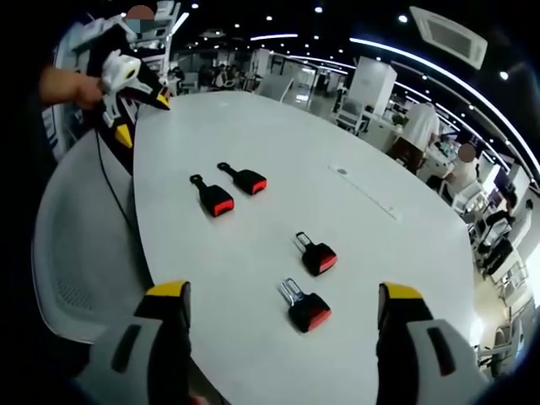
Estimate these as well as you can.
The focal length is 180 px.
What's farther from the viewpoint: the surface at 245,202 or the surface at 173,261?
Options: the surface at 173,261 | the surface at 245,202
the surface at 245,202
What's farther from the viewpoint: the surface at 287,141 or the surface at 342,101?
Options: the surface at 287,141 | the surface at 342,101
the surface at 342,101
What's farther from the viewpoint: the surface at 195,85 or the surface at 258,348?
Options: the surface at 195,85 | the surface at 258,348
the surface at 195,85
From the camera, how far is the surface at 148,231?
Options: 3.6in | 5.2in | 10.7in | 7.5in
10.7in
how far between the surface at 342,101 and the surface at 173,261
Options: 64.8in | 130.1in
130.1in
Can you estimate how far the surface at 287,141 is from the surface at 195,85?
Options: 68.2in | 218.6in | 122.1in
218.6in
